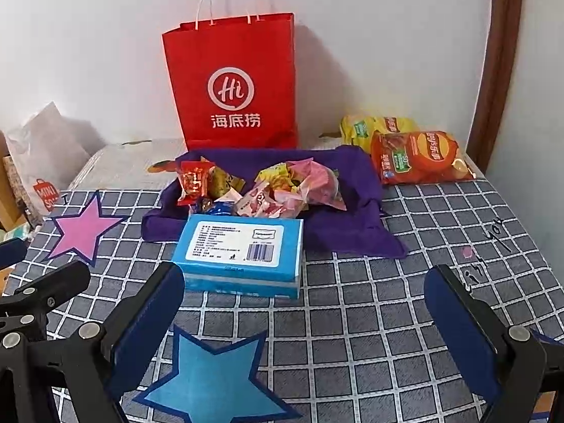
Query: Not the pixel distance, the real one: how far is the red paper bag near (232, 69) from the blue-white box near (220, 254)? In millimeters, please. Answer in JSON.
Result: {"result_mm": 319}
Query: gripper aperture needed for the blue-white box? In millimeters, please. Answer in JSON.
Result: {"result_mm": 98}
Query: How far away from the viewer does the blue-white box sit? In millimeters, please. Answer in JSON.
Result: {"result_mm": 352}
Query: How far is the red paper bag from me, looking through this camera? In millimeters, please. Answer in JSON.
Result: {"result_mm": 505}
